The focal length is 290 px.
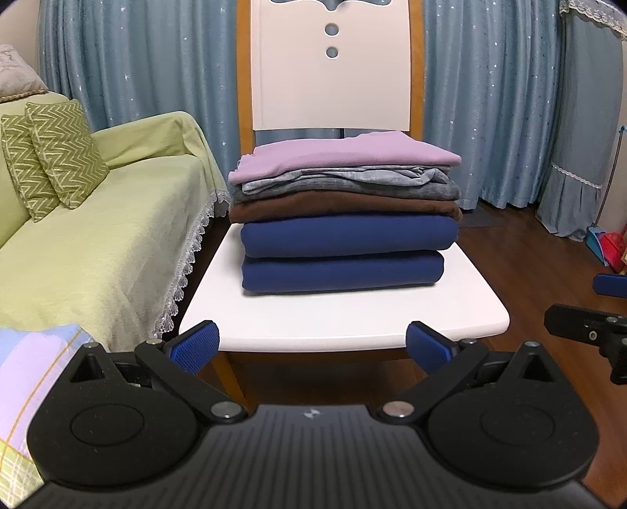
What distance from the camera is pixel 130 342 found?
0.42m

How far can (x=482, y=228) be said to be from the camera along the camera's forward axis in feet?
4.28

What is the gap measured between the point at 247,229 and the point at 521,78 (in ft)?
5.34

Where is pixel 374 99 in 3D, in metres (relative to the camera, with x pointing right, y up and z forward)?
(0.123, 0.316, 0.526)

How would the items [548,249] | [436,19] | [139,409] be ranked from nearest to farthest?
[139,409] → [436,19] → [548,249]

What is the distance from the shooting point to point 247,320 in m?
0.31

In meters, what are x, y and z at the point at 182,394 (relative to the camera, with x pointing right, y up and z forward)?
(-0.033, -0.036, 0.064)

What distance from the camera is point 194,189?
33.83 inches

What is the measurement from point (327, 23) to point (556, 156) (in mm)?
1619

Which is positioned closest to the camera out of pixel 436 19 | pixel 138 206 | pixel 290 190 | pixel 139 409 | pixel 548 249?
pixel 139 409

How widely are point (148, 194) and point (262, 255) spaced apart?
59.4 cm

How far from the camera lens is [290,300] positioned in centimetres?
33.4

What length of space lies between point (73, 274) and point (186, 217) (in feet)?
1.28

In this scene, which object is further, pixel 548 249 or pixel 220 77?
pixel 548 249

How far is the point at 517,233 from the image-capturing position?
1.26 metres

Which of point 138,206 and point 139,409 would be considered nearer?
point 139,409

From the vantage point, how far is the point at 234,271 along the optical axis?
0.38 m

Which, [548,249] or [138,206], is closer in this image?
[138,206]

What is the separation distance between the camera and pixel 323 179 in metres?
0.29

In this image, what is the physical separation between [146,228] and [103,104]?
2.722 feet

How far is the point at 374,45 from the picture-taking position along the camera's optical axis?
0.47 meters

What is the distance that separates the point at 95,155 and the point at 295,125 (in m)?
0.78

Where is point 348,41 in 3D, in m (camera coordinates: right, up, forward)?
(0.069, 0.412, 0.454)
